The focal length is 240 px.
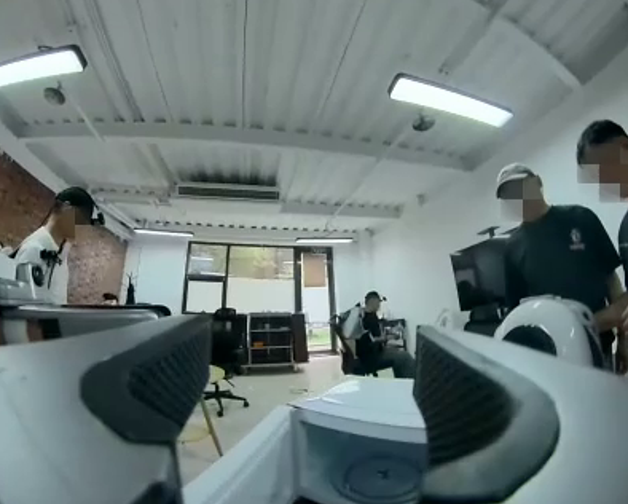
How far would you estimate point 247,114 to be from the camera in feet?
6.61

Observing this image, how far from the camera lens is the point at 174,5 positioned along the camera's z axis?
0.95m

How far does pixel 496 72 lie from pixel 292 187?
269.9 centimetres

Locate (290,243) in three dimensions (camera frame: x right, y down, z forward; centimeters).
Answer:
(-42.0, -15.3, 438.3)

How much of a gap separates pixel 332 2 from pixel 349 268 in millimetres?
3876

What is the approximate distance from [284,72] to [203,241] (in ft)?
10.96

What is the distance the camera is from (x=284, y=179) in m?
3.00

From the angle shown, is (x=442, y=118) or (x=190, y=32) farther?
(x=442, y=118)

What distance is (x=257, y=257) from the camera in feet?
13.99

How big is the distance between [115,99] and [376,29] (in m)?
2.46

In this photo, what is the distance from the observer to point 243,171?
9.219 feet

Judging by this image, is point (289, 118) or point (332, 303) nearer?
point (289, 118)

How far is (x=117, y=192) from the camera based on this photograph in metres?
2.96

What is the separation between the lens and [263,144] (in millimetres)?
2172

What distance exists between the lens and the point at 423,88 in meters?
1.29

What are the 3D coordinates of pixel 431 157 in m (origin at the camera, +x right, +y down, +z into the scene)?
(1.412, -1.082, 2.541)

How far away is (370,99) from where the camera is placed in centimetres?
187.7

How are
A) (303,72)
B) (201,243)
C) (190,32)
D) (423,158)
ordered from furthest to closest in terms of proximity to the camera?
1. (201,243)
2. (423,158)
3. (303,72)
4. (190,32)

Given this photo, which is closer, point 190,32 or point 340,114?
point 190,32

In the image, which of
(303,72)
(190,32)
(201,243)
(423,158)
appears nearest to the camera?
(190,32)

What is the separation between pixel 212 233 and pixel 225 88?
289.7 cm

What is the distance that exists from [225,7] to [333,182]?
2329mm

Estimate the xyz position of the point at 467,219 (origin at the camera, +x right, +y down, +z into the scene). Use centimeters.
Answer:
(186.6, -33.0, 262.6)
